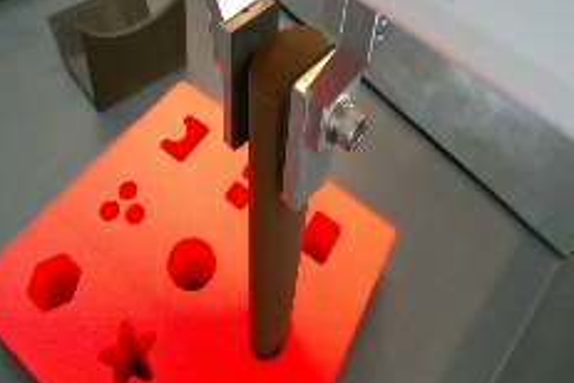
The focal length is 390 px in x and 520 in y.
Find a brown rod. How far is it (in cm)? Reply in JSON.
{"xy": [277, 230], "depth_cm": 16.6}
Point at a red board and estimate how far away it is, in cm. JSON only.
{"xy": [125, 302], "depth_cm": 26.8}
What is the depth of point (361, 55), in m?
0.101
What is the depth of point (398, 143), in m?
0.441
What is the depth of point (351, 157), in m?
0.424
